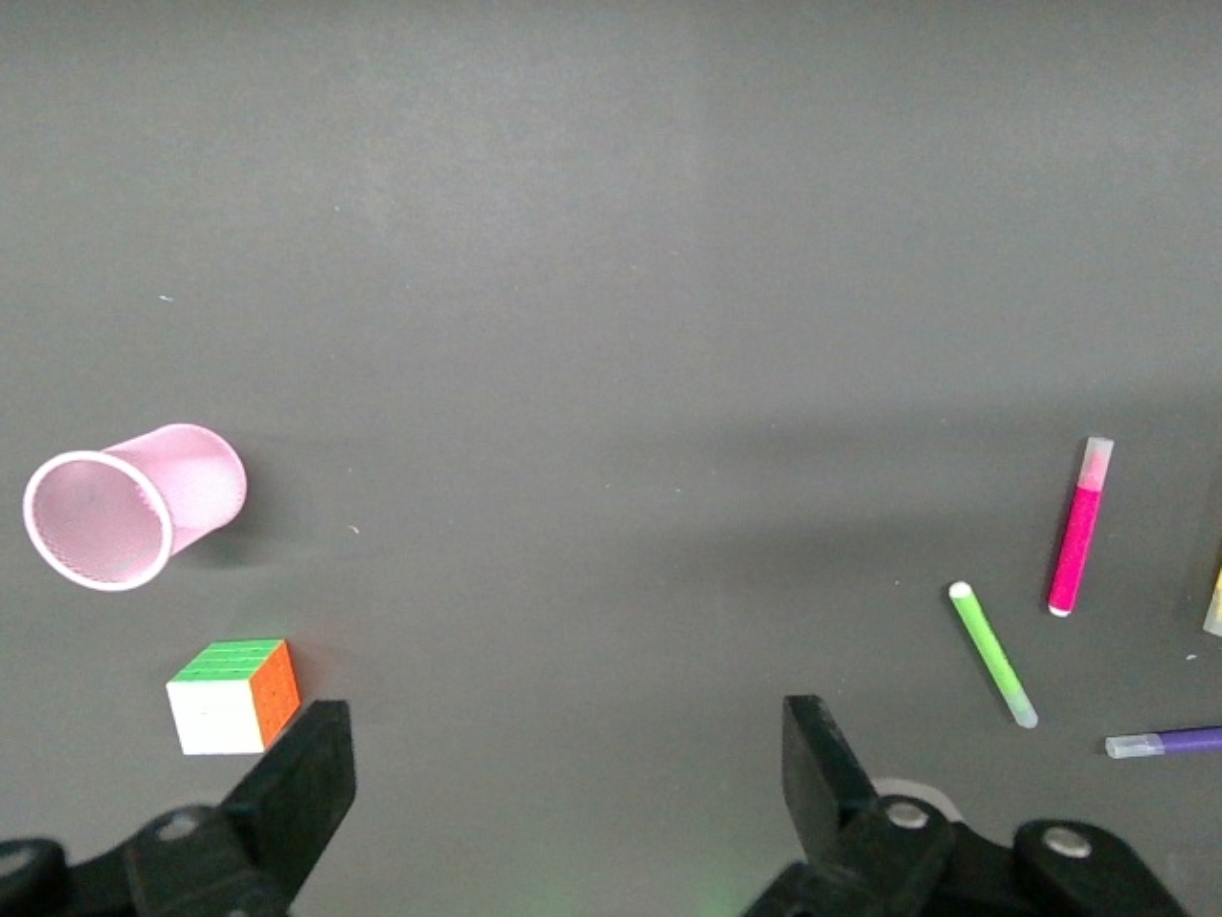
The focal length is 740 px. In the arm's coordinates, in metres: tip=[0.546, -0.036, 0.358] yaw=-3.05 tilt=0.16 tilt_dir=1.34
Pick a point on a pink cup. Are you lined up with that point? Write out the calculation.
Pink cup: pixel (111, 511)
Spot straight below the gripper: (627, 433)
Offset right in the picture ≈ -0.335 m
Offset up in the picture ≈ -0.035 m
Picture right, in the arm's axes = (cos(yaw), sin(yaw)) = (cos(-3.05), sin(-3.05)) = (-0.996, -0.091)
Picture up, in the arm's axes = (-sin(yaw), cos(yaw)) = (0.091, -0.996)
Move = offset right × picture right + offset up × picture up = -0.335 × (-0.996, -0.091) + (-0.035) × (0.091, -0.996) = (0.330, 0.065) m
Target = tip + move = (0.546, -0.036) + (0.330, 0.065) = (0.876, 0.029) m
Distance to move = √(0.330² + 0.065²) = 0.336 m
Lined up (within 0.02 m)? 0.336 ≥ 0.02, so no
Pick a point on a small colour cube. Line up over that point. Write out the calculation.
Small colour cube: pixel (235, 698)
Spot straight below the gripper: (627, 433)
Offset right in the picture ≈ -0.276 m
Offset up in the picture ≈ -0.174 m
Picture right, in the arm's axes = (cos(yaw), sin(yaw)) = (cos(-3.05), sin(-3.05)) = (-0.996, -0.091)
Picture up, in the arm's axes = (-sin(yaw), cos(yaw)) = (0.091, -0.996)
Move = offset right × picture right + offset up × picture up = -0.276 × (-0.996, -0.091) + (-0.174) × (0.091, -0.996) = (0.259, 0.198) m
Target = tip + move = (0.546, -0.036) + (0.259, 0.198) = (0.805, 0.162) m
Distance to move = √(0.259² + 0.198²) = 0.326 m
Lined up already (within 0.02 m)? 0.326 ≥ 0.02, so no
